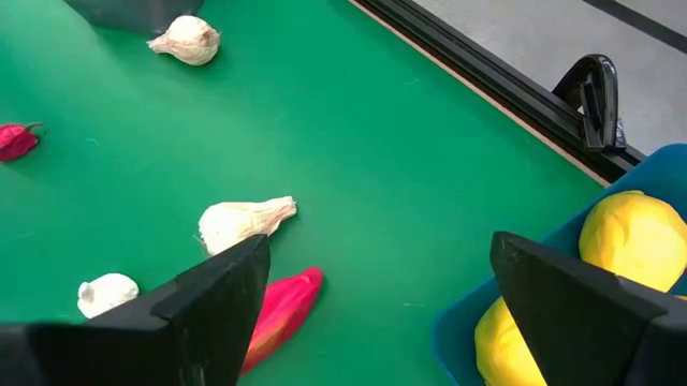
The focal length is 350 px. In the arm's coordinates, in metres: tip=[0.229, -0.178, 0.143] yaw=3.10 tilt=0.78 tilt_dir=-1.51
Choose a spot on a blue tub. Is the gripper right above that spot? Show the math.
Blue tub: at (456, 328)
Where the gripper would land: (377, 303)
Gap right in the image ~ 0.052 m
Gap up in the image ~ -0.016 m
Image right, in the arm's axes = (cos(yaw), sin(yaw)) = (cos(3.10), sin(3.10)) = (-0.999, 0.042)
Image up, in the arm's axes = (-sin(yaw), cos(yaw)) = (-0.042, -0.999)
Move = gap right * image right + gap up * image up = 0.052 * (-0.999, 0.042) + (-0.016) * (-0.042, -0.999) = (-0.051, 0.018) m
New position = tip + move = (0.229, -0.178) + (-0.051, 0.018) = (0.178, -0.160) m
Length of the move = sqrt((-0.051)**2 + 0.018**2) = 0.054 m
Lined up (within 0.02 m)? 0.054 >= 0.02, so no
